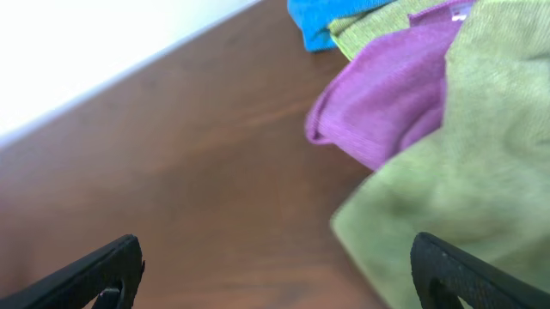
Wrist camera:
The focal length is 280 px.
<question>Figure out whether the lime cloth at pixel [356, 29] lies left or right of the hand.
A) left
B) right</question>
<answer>B)</answer>
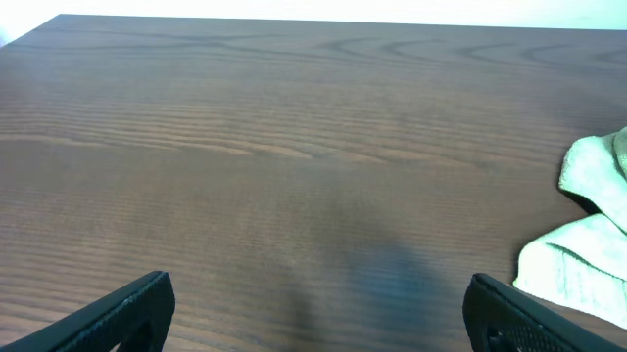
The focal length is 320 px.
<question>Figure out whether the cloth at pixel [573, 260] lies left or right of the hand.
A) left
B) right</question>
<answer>B)</answer>
